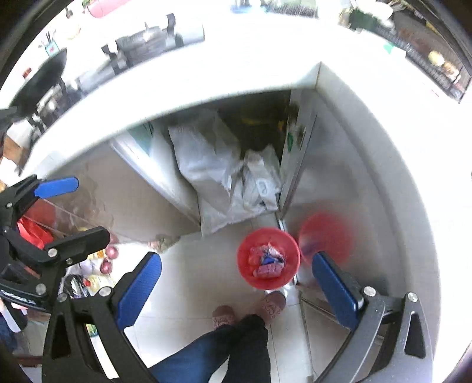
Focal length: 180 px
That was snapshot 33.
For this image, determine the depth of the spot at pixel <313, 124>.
23.5 cm
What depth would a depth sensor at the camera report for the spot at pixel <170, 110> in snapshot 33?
18.7 cm
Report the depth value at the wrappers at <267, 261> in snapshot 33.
68.1 cm
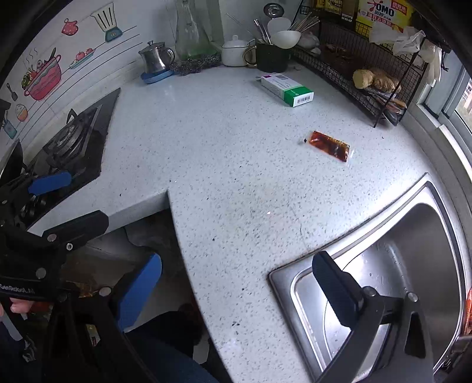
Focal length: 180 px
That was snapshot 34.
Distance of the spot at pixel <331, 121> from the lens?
28.5 cm
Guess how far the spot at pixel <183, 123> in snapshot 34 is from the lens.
30.3 cm
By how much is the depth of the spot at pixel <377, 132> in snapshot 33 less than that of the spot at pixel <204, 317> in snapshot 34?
5.6 cm
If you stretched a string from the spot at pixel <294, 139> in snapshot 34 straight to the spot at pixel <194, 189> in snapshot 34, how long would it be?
17.5 cm
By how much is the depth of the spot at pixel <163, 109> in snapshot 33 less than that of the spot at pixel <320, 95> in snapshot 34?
14.4 cm
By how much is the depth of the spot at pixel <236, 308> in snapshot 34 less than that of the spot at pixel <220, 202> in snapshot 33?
47.6 cm
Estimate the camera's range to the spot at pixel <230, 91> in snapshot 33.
18.0 cm
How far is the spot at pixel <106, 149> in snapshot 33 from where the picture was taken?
21.9 cm
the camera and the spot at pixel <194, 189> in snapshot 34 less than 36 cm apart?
yes
